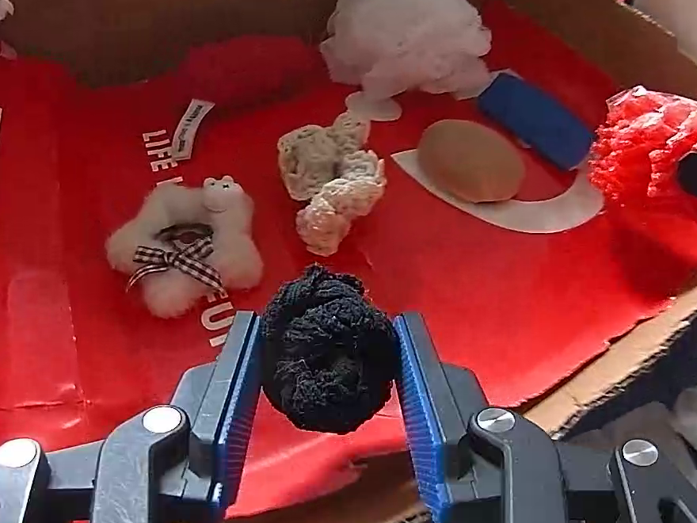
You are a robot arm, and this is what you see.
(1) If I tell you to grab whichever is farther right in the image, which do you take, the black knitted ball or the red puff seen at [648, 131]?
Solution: The red puff.
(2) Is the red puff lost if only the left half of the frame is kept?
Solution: Yes.
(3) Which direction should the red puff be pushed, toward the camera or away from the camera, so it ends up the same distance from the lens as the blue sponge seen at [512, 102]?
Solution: Away from the camera.
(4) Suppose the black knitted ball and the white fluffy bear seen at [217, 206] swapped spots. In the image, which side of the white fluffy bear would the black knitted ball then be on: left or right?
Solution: Left.
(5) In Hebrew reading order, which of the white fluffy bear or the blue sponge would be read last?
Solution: The white fluffy bear.
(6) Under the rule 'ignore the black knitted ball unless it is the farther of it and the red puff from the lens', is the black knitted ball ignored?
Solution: Yes.
